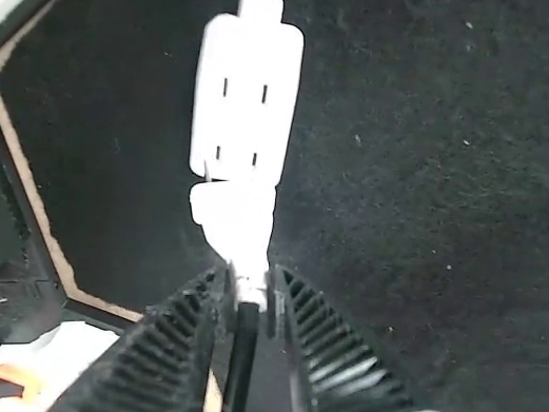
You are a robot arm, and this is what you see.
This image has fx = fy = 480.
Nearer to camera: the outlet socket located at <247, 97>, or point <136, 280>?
the outlet socket located at <247, 97>

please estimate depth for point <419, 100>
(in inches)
about 6.1 inches

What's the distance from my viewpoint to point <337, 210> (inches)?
about 6.9 inches

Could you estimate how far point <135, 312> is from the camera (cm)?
about 20.5 centimeters

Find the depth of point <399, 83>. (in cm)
about 15.3 centimeters

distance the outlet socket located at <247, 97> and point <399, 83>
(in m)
about 0.050 meters

